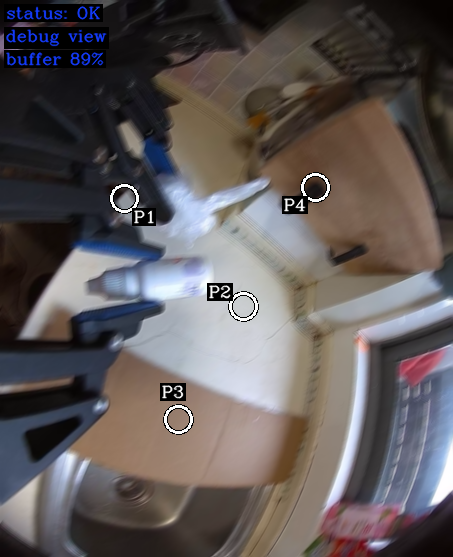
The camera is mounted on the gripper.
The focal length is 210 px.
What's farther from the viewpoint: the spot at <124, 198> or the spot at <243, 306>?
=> the spot at <243, 306>
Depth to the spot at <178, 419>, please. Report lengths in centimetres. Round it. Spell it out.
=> twenty-four centimetres
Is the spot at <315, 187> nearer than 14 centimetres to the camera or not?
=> no
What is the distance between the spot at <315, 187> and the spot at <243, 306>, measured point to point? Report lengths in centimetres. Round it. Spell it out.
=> twenty-four centimetres
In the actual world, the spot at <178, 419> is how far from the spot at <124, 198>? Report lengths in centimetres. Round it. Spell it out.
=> thirty-four centimetres
